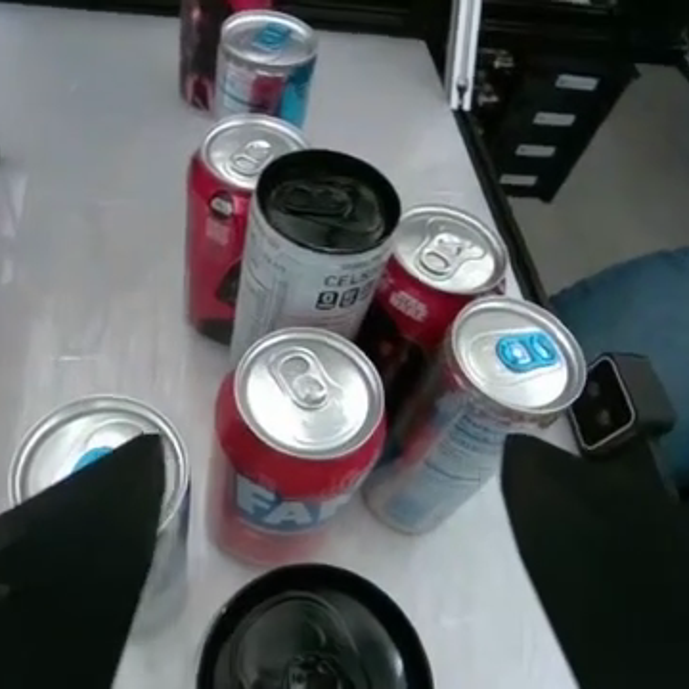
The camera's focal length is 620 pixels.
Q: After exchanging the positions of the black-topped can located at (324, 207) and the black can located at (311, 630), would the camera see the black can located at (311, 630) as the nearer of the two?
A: no
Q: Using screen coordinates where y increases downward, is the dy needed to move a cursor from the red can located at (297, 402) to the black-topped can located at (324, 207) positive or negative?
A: negative
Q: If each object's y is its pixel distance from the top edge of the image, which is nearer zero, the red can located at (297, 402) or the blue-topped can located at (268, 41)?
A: the blue-topped can
